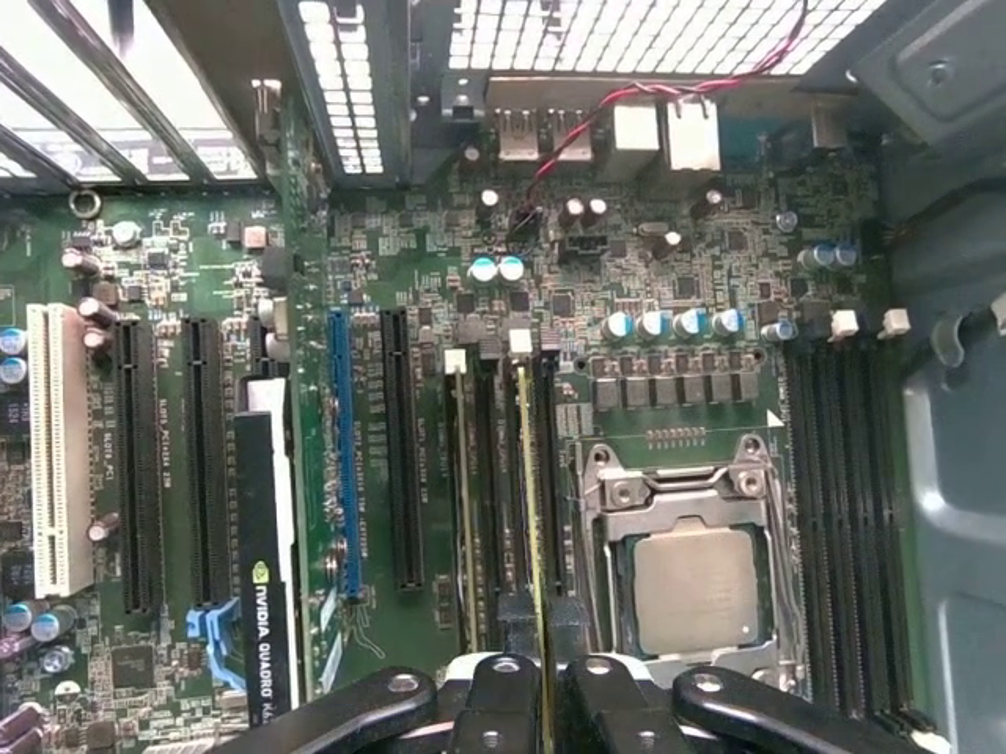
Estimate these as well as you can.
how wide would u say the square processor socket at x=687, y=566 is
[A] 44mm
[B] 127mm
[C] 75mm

A

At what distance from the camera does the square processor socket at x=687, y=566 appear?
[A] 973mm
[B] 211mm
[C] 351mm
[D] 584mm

B

